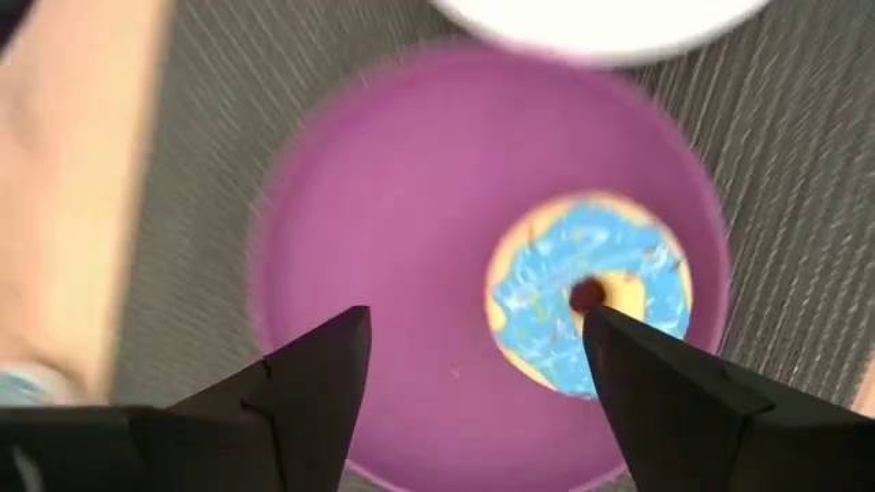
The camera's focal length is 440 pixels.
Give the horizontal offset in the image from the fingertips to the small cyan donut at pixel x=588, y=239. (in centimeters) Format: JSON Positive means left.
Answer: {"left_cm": -4.6}
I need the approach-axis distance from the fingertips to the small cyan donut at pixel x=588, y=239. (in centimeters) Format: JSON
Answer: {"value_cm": 6.5}
